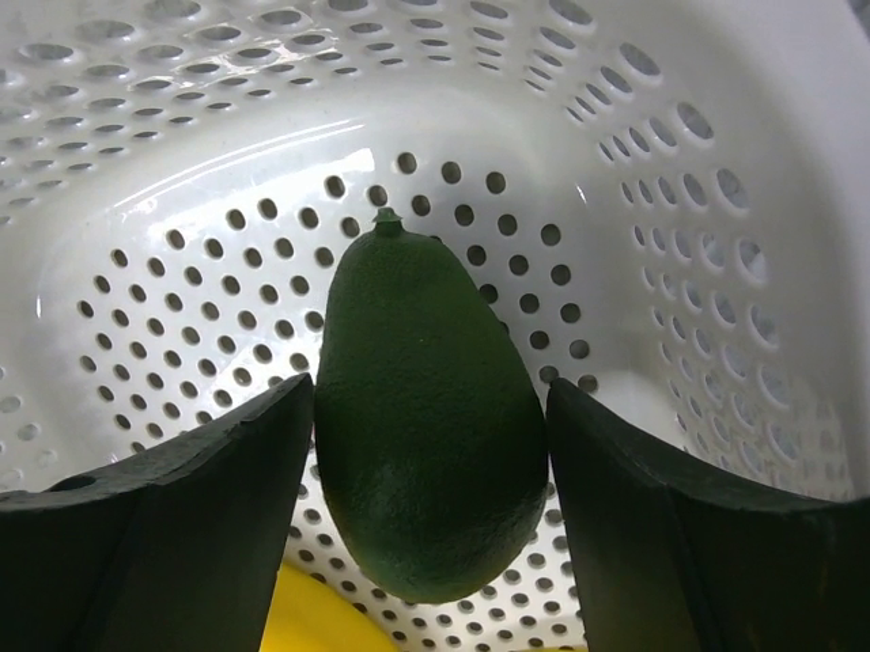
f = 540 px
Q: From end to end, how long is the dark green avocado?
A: 88 millimetres
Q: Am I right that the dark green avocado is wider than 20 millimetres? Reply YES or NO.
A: YES
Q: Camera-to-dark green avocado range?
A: 109 millimetres
